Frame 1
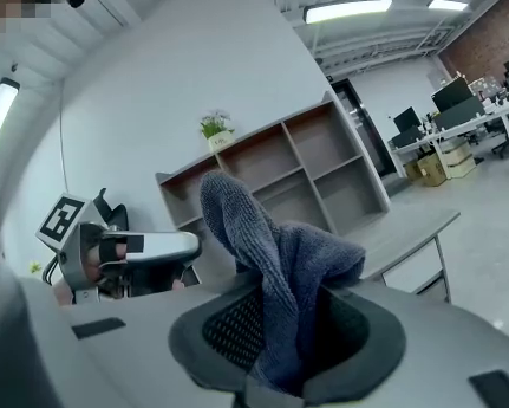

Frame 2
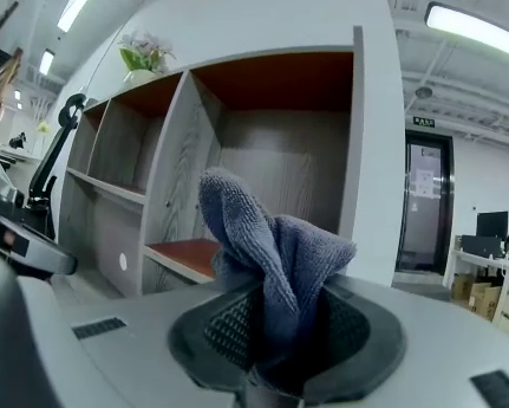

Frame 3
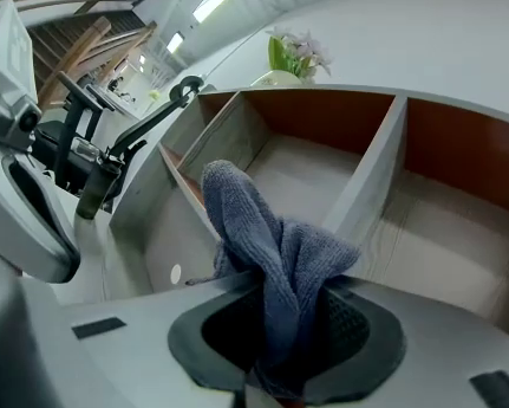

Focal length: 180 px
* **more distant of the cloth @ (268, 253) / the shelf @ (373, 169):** shelf
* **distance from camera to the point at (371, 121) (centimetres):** 16.8
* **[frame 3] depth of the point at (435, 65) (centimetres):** 18.4
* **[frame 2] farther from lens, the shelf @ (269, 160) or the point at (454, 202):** point at (454, 202)
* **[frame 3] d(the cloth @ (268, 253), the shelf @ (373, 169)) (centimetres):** 10.1
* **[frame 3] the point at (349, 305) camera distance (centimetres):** 6.0
